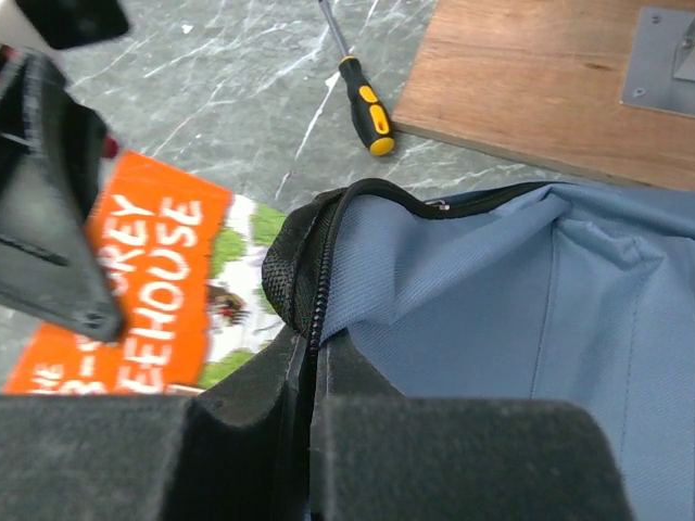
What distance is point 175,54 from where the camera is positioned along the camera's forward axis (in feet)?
1.566

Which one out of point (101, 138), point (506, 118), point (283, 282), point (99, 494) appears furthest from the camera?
point (506, 118)

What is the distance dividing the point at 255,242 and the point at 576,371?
217mm

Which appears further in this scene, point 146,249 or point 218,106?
point 218,106

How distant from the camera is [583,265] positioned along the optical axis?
0.320m

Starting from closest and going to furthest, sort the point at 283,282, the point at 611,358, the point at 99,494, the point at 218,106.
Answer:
the point at 99,494 → the point at 283,282 → the point at 611,358 → the point at 218,106

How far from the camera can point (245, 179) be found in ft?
1.376

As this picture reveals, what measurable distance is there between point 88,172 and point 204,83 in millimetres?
269

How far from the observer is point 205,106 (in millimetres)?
451

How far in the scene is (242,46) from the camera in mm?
468

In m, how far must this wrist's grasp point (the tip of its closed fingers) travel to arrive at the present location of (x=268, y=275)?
0.030

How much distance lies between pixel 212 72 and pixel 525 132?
0.302 meters

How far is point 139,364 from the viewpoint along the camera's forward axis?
19.3 centimetres

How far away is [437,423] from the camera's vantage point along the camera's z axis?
32mm

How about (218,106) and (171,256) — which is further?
(218,106)

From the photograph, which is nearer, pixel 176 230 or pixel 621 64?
pixel 176 230

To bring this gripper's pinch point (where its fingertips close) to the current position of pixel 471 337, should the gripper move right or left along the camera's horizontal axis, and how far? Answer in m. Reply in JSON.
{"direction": "right", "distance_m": 0.088}

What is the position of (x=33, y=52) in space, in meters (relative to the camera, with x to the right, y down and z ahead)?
(-0.129, -0.085, 0.188)

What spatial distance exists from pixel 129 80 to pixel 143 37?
5.5 cm

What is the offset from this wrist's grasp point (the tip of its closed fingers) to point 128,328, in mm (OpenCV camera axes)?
(-82, 10, 44)

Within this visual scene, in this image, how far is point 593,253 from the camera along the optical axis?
0.322m

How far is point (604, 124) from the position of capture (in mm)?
374

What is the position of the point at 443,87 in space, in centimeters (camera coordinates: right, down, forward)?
(8.2, -14.9, 40.5)

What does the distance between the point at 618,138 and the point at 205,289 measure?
33.6cm

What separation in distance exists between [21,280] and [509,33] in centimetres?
41.2

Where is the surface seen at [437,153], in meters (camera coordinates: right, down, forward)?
(0.076, -0.091, 0.401)

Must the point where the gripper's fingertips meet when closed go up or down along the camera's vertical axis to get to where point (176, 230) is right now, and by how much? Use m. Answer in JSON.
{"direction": "up", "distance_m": 0.031}
